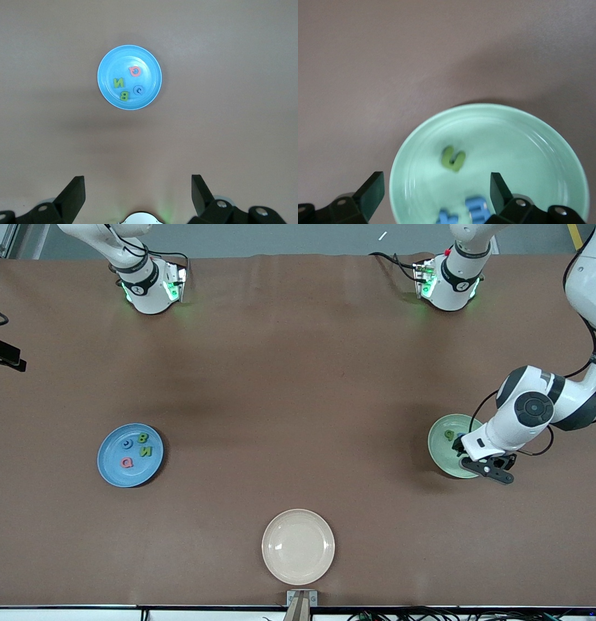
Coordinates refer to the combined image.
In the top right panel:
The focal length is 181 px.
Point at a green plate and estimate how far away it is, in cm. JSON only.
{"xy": [521, 135], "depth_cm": 18.9}
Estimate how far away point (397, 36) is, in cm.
19.8
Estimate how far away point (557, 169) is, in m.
0.18
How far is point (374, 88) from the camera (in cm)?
21.0
